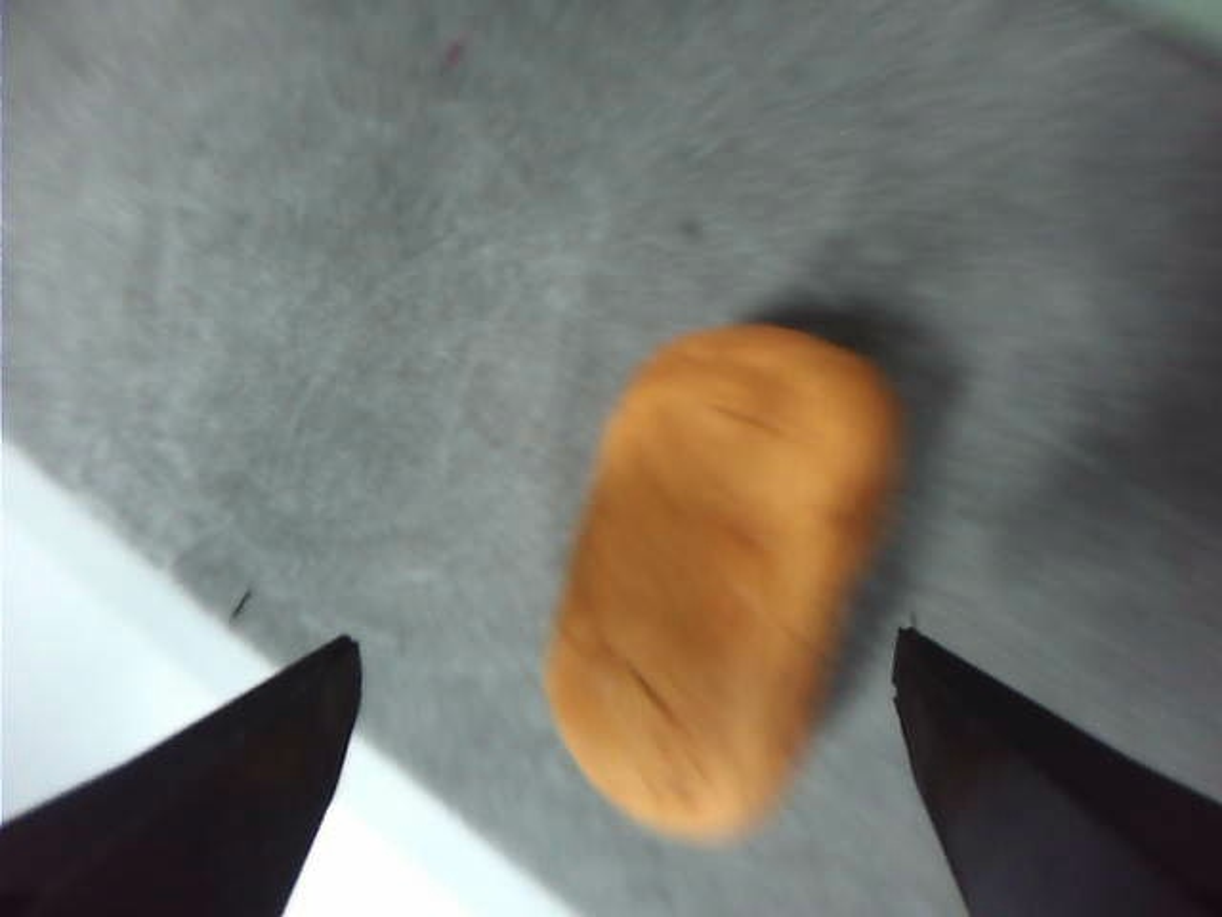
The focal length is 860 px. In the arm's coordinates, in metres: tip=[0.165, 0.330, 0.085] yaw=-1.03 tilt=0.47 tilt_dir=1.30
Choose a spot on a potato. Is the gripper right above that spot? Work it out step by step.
Potato: pixel (726, 572)
Spot straight below the gripper: (655, 644)
Error right in the image ≈ 0.011 m
Error up in the image ≈ 0.012 m
Image right, in the arm's axes = (cos(yaw), sin(yaw)) = (cos(-1.03), sin(-1.03)) = (0.515, -0.857)
Image up, in the arm's axes = (-sin(yaw), cos(yaw)) = (0.857, 0.515)
Move = error right × image right + error up × image up = 0.011 × (0.515, -0.857) + 0.012 × (0.857, 0.515) = (0.016, -0.003) m
Goal = tip + move = (0.165, 0.330) + (0.016, -0.003) = (0.181, 0.327) m
Distance to move = √(0.016² + (-0.003)²) = 0.016 m
Lined up (within 0.02 m)? 0.016 < 0.02, so yes
